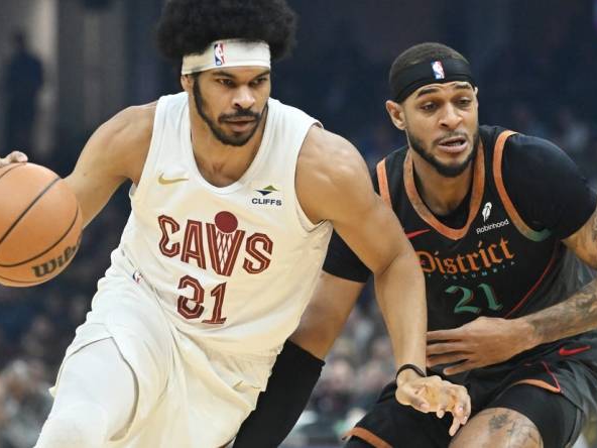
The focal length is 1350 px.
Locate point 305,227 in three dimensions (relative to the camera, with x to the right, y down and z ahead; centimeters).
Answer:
(2, 1, 487)

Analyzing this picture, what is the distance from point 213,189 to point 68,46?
43.4ft

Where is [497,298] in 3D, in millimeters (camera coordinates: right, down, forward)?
(752, 280, 5083)

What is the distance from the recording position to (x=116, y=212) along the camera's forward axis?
641 inches

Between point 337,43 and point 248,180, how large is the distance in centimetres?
1275

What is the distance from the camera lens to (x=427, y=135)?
4984mm

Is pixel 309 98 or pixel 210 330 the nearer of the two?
pixel 210 330

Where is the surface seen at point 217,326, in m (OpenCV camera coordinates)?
(-0.30, 0.37, 4.94)

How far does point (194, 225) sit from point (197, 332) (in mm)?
395

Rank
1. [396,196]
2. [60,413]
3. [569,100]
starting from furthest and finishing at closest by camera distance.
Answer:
[569,100] → [396,196] → [60,413]

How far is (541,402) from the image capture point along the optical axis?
4.80m

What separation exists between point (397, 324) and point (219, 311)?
0.65m

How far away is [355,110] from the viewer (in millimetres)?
16775

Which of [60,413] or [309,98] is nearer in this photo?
[60,413]

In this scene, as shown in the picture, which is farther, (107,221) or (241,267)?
(107,221)

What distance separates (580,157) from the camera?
14.7m

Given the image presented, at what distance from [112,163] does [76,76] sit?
42.8 ft

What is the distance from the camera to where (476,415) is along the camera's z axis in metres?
4.85

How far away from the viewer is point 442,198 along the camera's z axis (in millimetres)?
5093

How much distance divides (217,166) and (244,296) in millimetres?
481

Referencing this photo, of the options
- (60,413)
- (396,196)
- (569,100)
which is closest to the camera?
(60,413)

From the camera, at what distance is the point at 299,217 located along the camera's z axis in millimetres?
4844

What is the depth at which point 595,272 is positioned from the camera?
5.44 meters
